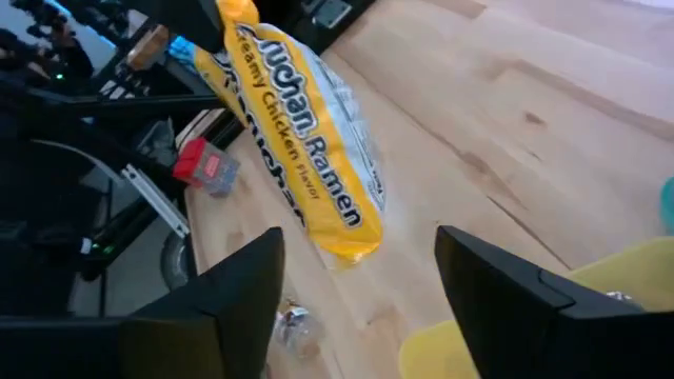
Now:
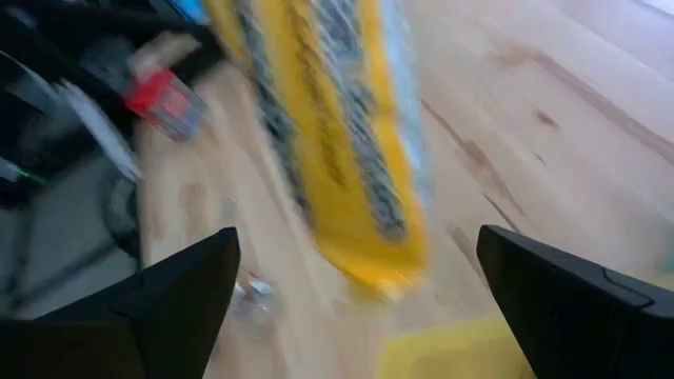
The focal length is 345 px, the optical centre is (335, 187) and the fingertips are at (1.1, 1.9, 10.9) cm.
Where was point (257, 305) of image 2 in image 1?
[298, 330]
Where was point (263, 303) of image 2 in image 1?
[304, 327]
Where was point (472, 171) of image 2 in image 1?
[472, 177]
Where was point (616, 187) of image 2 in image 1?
[614, 171]
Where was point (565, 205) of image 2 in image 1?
[563, 194]
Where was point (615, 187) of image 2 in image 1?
[613, 171]
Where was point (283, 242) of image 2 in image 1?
[316, 271]
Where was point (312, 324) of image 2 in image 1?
[350, 341]
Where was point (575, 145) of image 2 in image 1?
[565, 138]
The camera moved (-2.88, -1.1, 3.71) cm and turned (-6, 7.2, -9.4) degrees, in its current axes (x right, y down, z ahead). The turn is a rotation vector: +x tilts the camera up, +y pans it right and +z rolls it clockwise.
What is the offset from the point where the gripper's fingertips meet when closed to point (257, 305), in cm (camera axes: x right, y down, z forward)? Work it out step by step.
In image 1: (298, 330)
Lens distortion: small
Without the rotation = (298, 330) rotated by (6, -7.2, 9.4) degrees = (236, 281)
Shift in y = 281 − 305 = -24 px
Pixels from centre = 281 − 187 = 94 px
Depth = (focal length × move down − pixels from centre × move ahead) ÷ shift = (345 × (-1.1) − 94 × 3.71) ÷ (-24) = (-379.5 − 348.74) ÷ (-24) = -728.24 ÷ (-24) = 30.3 cm
Right of the camera = (x − centre x) × depth ÷ focal length = (257 − 335) × 30.3 ÷ 345 = -6.9 cm
Down from the camera = (y − centre y) × depth ÷ focal length = (305 − 187) × 30.3 ÷ 345 = 10.4 cm
From the fingertips = (right, down, depth) − fingertips = (-6.9, 10.4, 30.3) − (1.1, 1.9, 10.9) = (-8.0, 8.5, 19.4) cm
Between the fingers? no
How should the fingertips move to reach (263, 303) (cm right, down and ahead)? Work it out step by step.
In image 1: (304, 327)
Lens distortion: small
Without the rotation = (304, 327) rotated by (6, -7.2, 9.4) degrees = (242, 279)
Shift in y = 279 − 303 = -24 px
Pixels from centre = 279 − 187 = 92 px
Depth = (focal length × move down − pixels from centre × move ahead) ÷ shift = (345 × (-1.1) − 92 × 3.71) ÷ (-24) = (-379.5 − 341.32) ÷ (-24) = -720.82 ÷ (-24) = 30.0 cm
Right of the camera = (x − centre x) × depth ÷ focal length = (263 − 335) × 30.0 ÷ 345 = -6.3 cm
Down from the camera = (y − centre y) × depth ÷ focal length = (303 − 187) × 30.0 ÷ 345 = 10.1 cm
From the fingertips = (right, down, depth) − fingertips = (-6.3, 10.1, 30.0) − (1.1, 1.9, 10.9) = (-7.4, 8.2, 19.1) cm
Between the fingers? no
